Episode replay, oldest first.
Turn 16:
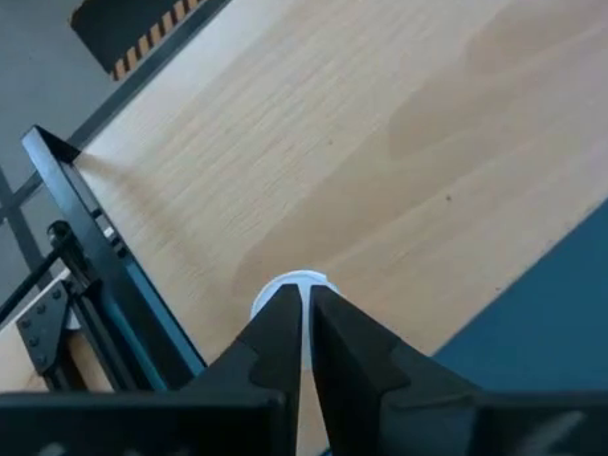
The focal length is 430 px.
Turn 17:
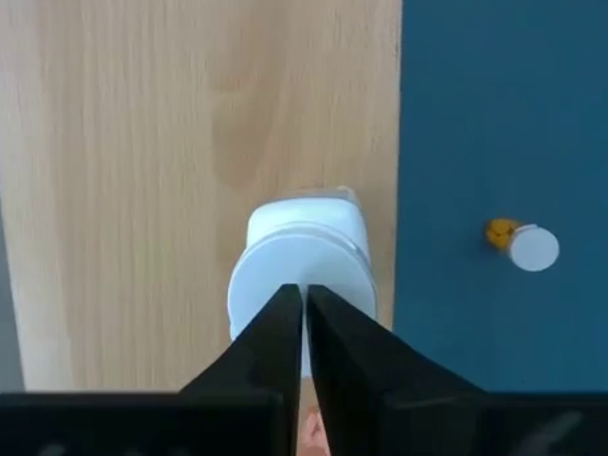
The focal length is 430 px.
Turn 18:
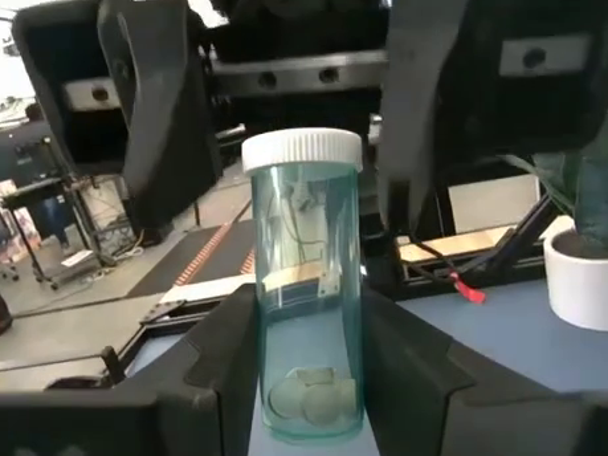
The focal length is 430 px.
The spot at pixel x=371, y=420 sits 0.088 m from the camera.
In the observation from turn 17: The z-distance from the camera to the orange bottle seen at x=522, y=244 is 0.267 m.
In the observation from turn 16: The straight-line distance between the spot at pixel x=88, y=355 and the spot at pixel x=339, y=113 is 0.305 m.
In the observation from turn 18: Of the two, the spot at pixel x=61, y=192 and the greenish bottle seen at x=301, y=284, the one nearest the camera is the greenish bottle seen at x=301, y=284.
